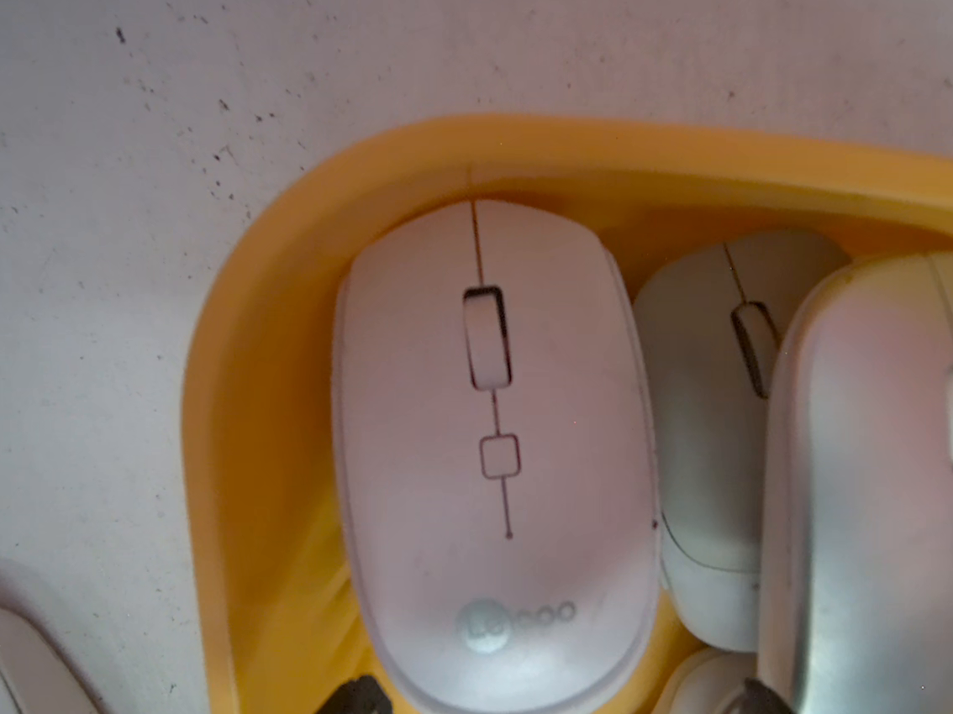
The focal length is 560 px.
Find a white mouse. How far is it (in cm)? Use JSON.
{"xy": [714, 308], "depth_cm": 12.4}
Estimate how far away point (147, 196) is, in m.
0.14
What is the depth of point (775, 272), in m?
0.12
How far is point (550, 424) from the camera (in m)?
0.10
